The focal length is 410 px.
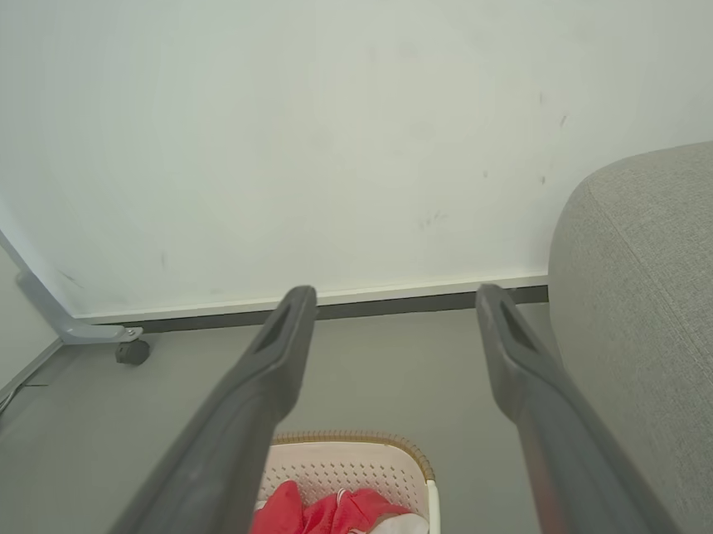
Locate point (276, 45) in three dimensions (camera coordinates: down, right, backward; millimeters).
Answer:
(-313, -110, -604)

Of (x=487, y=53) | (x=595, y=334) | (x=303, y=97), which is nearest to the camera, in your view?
(x=595, y=334)

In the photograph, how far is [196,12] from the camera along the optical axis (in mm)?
607

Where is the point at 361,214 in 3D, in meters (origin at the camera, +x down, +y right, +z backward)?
(-0.090, 0.012, -0.715)

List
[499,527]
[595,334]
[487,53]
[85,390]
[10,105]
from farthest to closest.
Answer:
[85,390]
[10,105]
[487,53]
[499,527]
[595,334]

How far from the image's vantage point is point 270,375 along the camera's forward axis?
0.297 ft

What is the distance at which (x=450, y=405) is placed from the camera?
61.0 cm

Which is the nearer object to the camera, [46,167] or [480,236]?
[480,236]

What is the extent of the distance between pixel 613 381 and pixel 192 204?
72.3cm

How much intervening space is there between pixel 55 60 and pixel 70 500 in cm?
69.7

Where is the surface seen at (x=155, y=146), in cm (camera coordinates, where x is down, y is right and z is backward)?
(-20.3, -33.4, -73.8)

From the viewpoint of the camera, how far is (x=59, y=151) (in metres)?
0.79

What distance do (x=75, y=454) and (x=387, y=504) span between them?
60.8cm

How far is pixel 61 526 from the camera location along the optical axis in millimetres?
637

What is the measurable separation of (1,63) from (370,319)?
2.470 ft

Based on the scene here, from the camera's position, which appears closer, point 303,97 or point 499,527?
point 499,527

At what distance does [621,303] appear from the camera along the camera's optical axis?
31.5cm

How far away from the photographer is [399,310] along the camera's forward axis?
808mm

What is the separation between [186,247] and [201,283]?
87 mm

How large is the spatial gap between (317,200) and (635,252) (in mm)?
512

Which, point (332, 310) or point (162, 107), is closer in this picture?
point (162, 107)

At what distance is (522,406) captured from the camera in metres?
0.08

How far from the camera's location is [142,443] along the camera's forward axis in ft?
2.40
